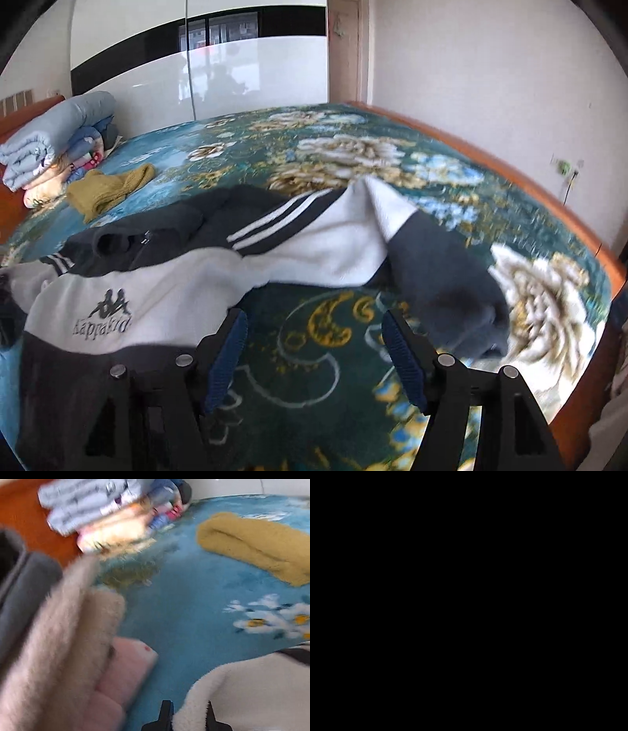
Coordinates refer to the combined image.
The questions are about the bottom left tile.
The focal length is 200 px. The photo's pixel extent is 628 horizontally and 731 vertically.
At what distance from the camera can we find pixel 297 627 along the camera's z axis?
0.676 feet

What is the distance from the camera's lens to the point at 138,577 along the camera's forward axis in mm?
498

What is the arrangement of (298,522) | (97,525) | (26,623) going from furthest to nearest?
(97,525), (298,522), (26,623)

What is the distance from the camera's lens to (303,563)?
25.3 cm

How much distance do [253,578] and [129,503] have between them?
1.793ft

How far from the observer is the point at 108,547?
0.862 m

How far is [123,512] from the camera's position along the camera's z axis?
0.720 m

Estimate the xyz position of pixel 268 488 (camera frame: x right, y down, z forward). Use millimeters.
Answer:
(777, -940, 1172)

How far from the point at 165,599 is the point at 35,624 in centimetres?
27.3

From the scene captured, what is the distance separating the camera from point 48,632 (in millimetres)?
107

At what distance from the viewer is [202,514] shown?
2.869 ft

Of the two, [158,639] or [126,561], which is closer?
[158,639]

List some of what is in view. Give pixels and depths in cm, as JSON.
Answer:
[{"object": "yellow garment", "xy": [271, 549], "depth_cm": 30.1}]

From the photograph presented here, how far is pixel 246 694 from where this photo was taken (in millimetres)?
120

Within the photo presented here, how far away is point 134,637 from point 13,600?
0.720 feet

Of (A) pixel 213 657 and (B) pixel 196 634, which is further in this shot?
(B) pixel 196 634

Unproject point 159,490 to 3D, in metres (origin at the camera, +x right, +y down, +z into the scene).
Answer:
(0.001, -0.529, 0.821)

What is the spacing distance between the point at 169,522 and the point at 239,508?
320mm
